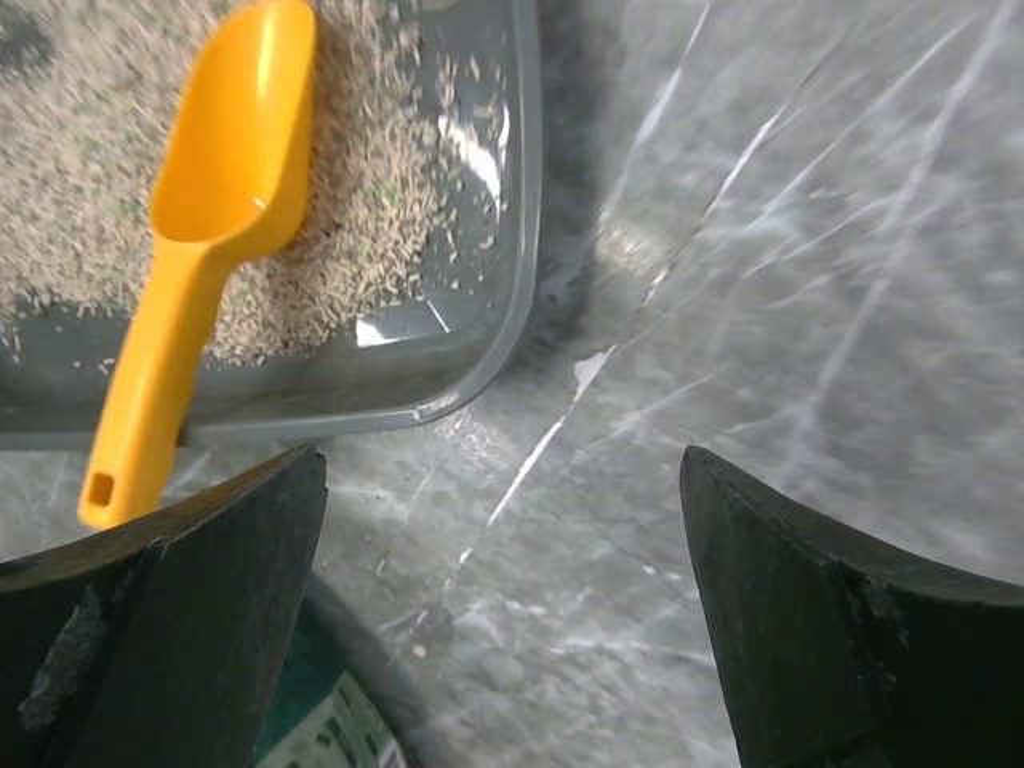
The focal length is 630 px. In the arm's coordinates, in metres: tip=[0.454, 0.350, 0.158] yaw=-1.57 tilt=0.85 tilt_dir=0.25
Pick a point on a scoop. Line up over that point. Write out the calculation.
Scoop: pixel (232, 184)
Spot straight below the gripper: (592, 406)
Gap right in the picture ≈ -0.143 m
Gap up in the picture ≈ 0.093 m
Picture right, in the arm's axes = (cos(yaw), sin(yaw)) = (cos(-1.57), sin(-1.57)) = (0.001, -1.000)
Picture up, in the arm's axes = (-sin(yaw), cos(yaw)) = (1.000, 0.001)
Move = gap right × picture right + gap up × picture up = -0.143 × (0.001, -1.000) + 0.093 × (1.000, 0.001) = (0.093, 0.143) m
Target = tip + move = (0.454, 0.350) + (0.093, 0.143) = (0.547, 0.493) m
Length of the move = √(0.093² + 0.143²) = 0.171 m
Lined up to begin with (within 0.02 m)? 0.171 ≥ 0.02, so no
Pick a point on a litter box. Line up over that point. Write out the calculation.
Litter box: pixel (413, 360)
Spot straight below the gripper: (592, 406)
Gap right in the picture ≈ -0.080 m
Gap up in the picture ≈ 0.019 m
Picture right, in the arm's axes = (cos(yaw), sin(yaw)) = (cos(-1.57), sin(-1.57)) = (0.001, -1.000)
Picture up, in the arm's axes = (-sin(yaw), cos(yaw)) = (1.000, 0.001)
Move = gap right × picture right + gap up × picture up = -0.080 × (0.001, -1.000) + 0.019 × (1.000, 0.001) = (0.019, 0.080) m
Target = tip + move = (0.454, 0.350) + (0.019, 0.080) = (0.473, 0.430) m
Length of the move = √(0.019² + 0.080²) = 0.082 m
Lined up to begin with (within 0.02 m)? 0.082 ≥ 0.02, so no
